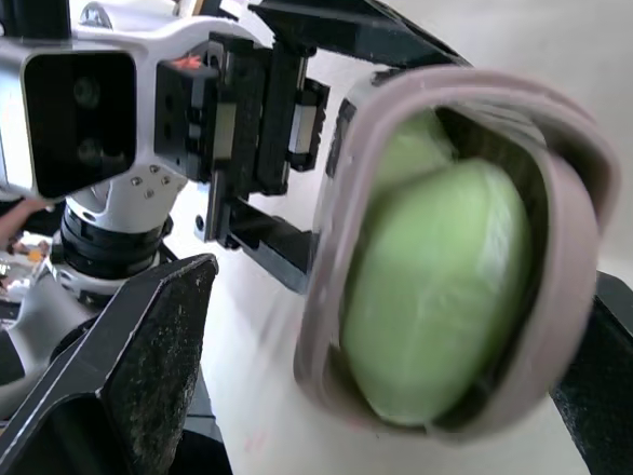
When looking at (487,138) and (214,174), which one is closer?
(487,138)

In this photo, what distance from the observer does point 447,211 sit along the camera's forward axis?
0.062 metres

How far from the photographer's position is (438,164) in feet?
0.227

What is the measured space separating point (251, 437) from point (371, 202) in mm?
262

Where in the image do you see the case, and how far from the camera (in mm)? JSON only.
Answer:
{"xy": [459, 265], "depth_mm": 58}

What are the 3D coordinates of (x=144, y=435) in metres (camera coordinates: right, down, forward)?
(-0.026, 0.030, 0.063)

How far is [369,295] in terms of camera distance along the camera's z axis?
0.211ft

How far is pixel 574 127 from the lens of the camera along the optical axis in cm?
7.0

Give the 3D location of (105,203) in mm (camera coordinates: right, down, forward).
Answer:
(-116, -19, 231)

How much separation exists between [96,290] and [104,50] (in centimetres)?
18.6

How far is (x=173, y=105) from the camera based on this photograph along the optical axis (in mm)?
140

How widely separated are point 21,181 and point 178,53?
66mm

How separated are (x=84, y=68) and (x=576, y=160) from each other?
0.126m

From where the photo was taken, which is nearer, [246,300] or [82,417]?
[82,417]

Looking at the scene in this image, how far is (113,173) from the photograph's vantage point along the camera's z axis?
5.60 inches

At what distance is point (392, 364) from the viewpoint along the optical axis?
0.204ft

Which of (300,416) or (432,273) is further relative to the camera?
(300,416)

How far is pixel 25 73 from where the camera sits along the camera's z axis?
0.347 feet
